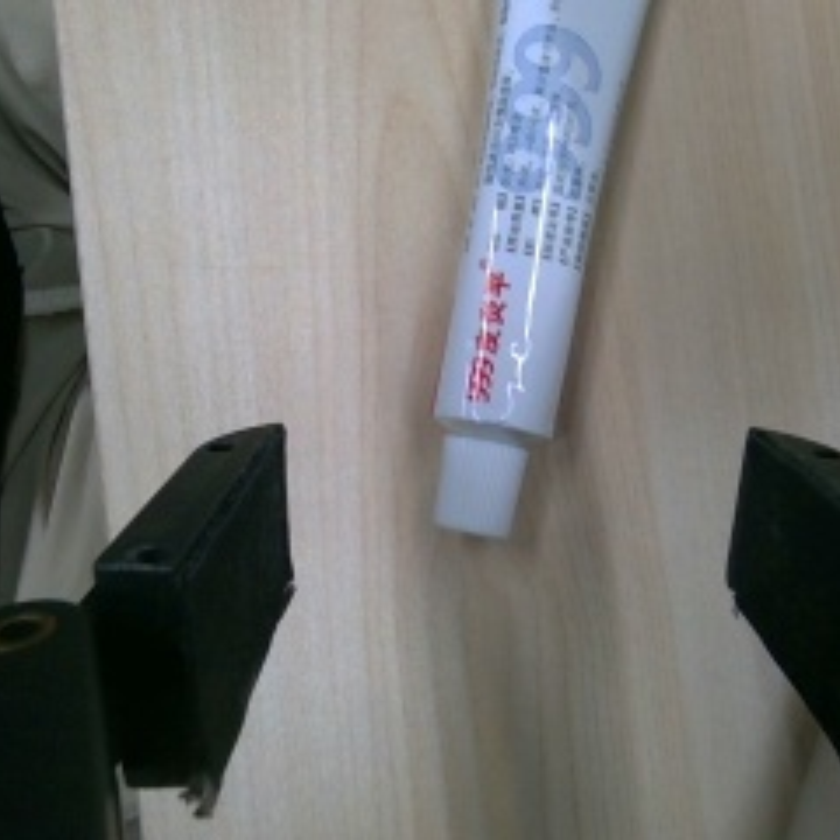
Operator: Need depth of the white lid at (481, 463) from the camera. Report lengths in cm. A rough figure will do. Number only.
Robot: 13
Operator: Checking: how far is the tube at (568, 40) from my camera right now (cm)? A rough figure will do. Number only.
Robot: 13
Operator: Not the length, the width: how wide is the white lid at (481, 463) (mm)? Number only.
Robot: 13
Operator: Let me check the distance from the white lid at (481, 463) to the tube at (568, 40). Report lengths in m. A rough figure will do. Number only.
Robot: 0.08
